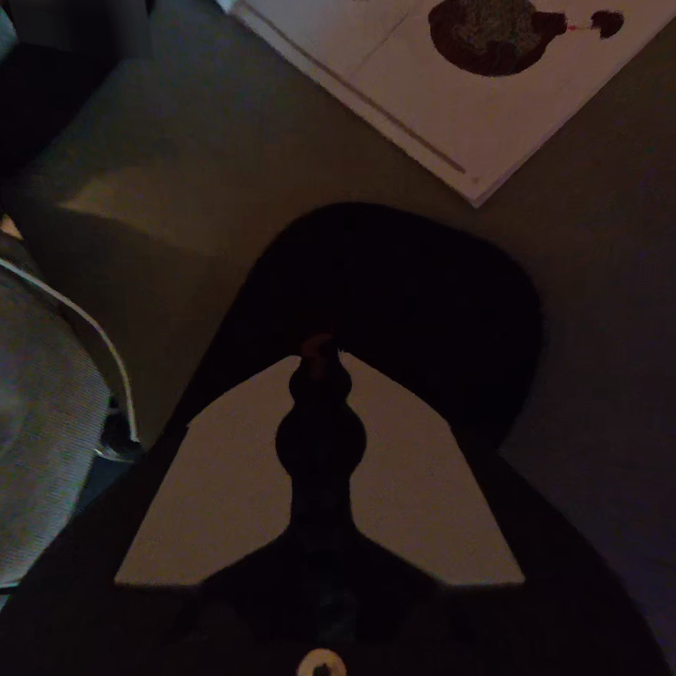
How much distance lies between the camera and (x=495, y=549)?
65 mm

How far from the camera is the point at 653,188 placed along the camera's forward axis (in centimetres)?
16.1

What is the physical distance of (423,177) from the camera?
19.3 centimetres

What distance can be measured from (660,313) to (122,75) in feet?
1.055

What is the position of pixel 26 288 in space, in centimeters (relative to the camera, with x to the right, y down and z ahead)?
(-17.3, -2.6, 22.9)

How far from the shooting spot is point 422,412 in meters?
0.099

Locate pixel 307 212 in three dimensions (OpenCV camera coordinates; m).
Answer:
(-0.015, -0.058, 0.208)

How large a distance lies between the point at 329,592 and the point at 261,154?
208 millimetres

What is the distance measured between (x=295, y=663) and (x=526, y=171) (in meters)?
0.187

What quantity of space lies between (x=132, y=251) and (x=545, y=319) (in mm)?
215

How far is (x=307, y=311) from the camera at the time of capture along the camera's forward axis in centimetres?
17.5

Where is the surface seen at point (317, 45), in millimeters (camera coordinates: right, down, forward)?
(-11, -146, 233)

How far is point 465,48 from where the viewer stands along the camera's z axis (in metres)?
0.203

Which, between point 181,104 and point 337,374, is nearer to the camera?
point 337,374

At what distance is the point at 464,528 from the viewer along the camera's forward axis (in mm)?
68

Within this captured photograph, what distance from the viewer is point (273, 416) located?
0.096 meters

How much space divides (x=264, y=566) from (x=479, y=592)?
0.034 m

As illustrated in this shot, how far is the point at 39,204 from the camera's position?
0.279 metres

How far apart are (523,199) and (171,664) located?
186 mm
